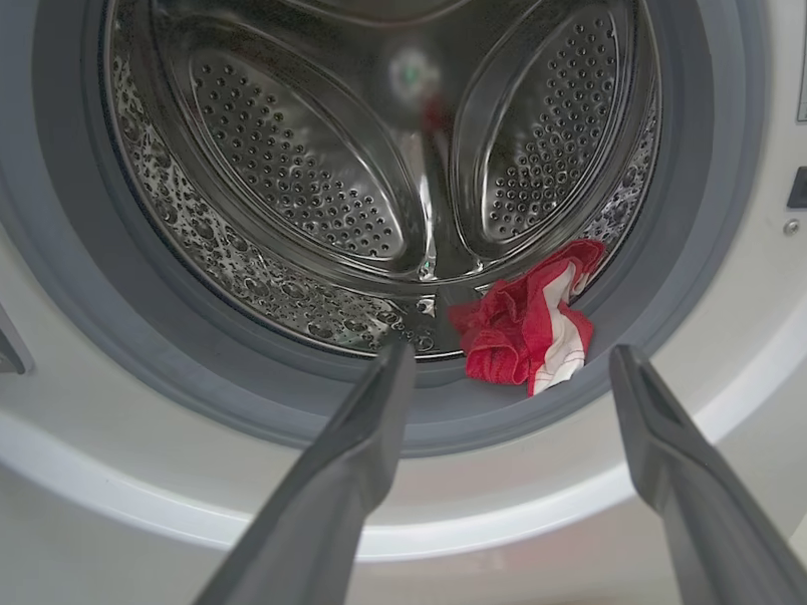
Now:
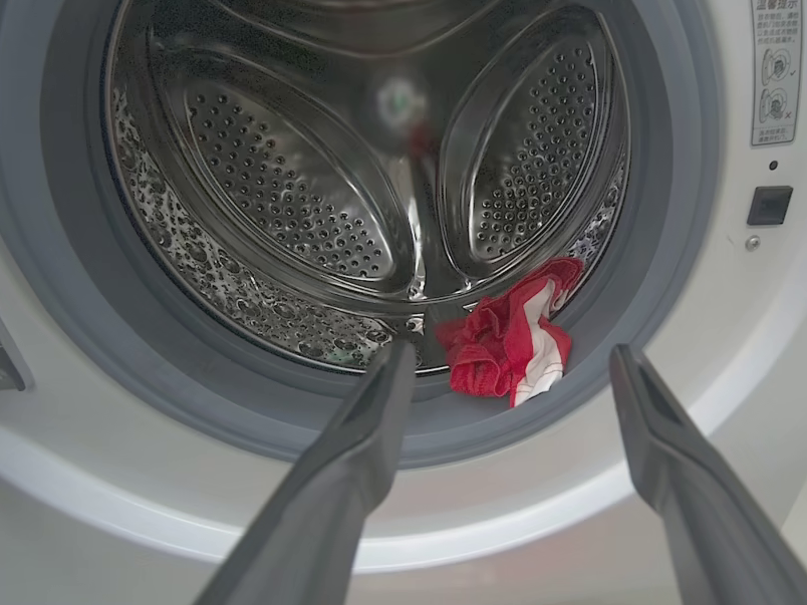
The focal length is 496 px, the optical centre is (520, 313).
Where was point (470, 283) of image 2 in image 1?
[482, 264]
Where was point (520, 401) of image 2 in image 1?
[539, 390]
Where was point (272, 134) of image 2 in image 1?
[280, 107]
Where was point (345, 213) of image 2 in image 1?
[355, 190]
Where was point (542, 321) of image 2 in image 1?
[562, 306]
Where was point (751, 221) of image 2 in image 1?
[791, 203]
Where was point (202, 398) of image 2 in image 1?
[209, 383]
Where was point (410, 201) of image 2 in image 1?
[421, 178]
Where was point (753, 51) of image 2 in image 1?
[805, 18]
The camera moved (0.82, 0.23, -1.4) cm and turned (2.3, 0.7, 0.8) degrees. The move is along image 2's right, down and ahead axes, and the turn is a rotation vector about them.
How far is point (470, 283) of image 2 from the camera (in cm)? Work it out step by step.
In image 1: (482, 264)
Lens distortion: small
Corrected for the turn = (482, 264) rotated by (-2.3, -0.7, -0.8) degrees = (475, 285)
Parallax in x = 475 - 470 = 5 px, too small to triangulate
Depth by eye ≈ 65.0 cm
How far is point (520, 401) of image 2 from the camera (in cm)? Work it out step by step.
In image 1: (539, 390)
Lens distortion: small
Corrected for the turn = (539, 390) rotated by (-2.3, -0.7, -0.8) degrees = (534, 410)
Parallax in x = 534 - 520 = 14 px
Pixels from centre = 534 - 520 = 14 px
Depth = (focal length · move right - pixels from centre · move ahead) / parallax = (496 · 0.82 - 14 · (-1.4)) / 14 = (406.72 - (-19.6)) / 14 = 426.32 / 14 = 30.5 cm
